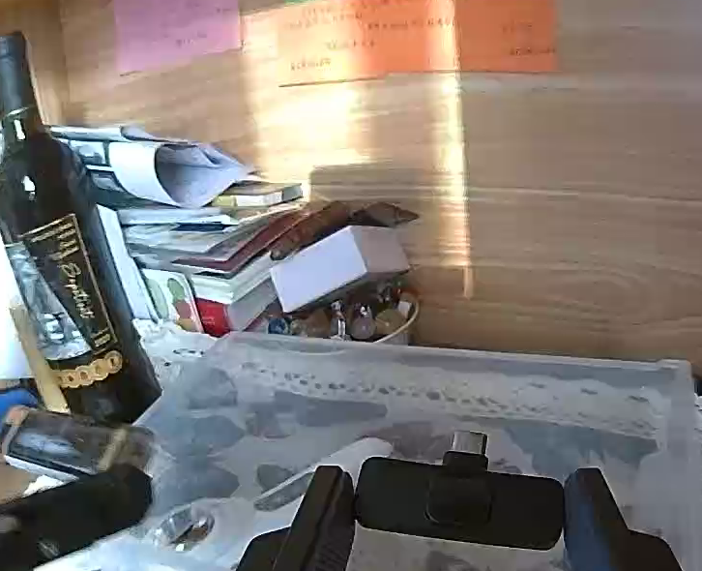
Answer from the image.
Operator: Estimate how far from the lens the spot at pixel (482,162) is. [inches]
Robot: about 15.1 inches
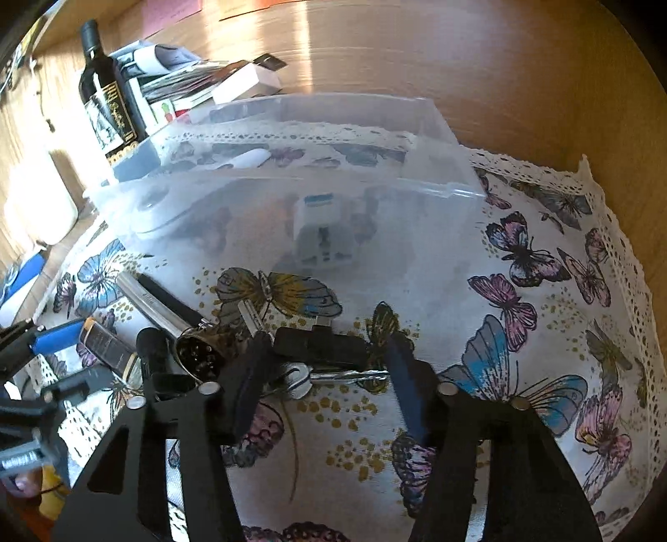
Operator: Estimate how far from the lens the spot at pixel (367,439) is. [inches]
Robot: about 3.8 inches
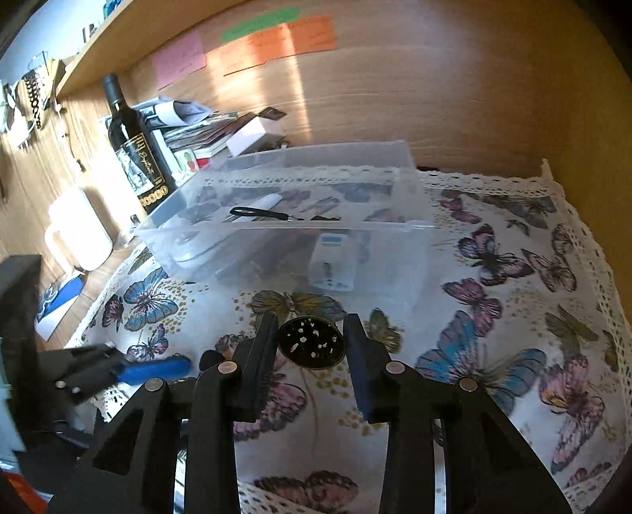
Operator: Estimate how far from the lens the spot at pixel (402,159) is. [inches]
Robot: about 9.4 inches
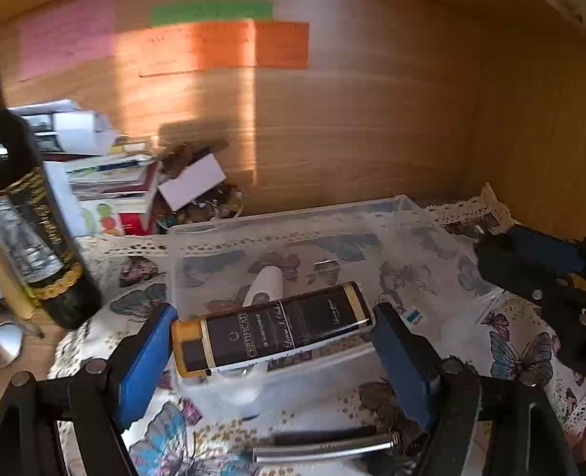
Operator: Estimate how far from the lens the spot at pixel (522,198) is. [inches]
Robot: about 13.3 inches
